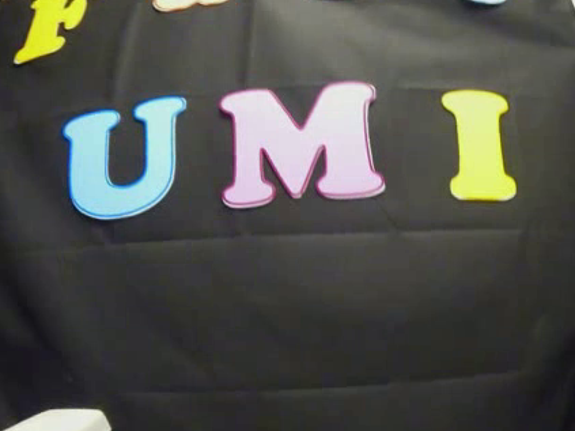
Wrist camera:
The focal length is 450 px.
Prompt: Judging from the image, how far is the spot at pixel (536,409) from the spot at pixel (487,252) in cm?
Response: 49.6 centimetres

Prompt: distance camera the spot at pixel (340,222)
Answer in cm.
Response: 95.8 centimetres

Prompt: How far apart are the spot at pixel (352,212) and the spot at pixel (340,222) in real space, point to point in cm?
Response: 3.6 centimetres

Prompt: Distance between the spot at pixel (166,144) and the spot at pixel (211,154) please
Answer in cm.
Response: 11.6 centimetres

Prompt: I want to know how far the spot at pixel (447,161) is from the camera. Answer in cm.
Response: 96.4 centimetres

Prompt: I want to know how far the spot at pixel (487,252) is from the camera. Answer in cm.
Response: 91.8 centimetres

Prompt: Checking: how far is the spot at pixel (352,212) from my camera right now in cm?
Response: 96.1 centimetres

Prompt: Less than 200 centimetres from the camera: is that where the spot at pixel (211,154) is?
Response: Yes

